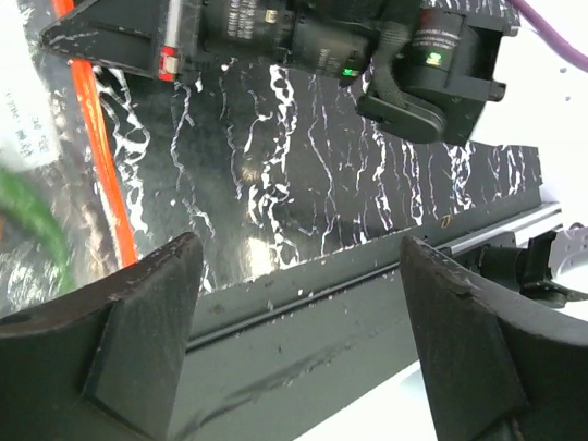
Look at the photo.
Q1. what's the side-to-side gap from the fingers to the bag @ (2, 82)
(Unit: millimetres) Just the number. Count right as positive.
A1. -206

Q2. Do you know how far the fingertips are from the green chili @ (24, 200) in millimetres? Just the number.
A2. 237

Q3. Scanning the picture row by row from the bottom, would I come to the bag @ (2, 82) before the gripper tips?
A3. no

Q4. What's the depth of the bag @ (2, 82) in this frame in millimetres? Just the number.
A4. 283

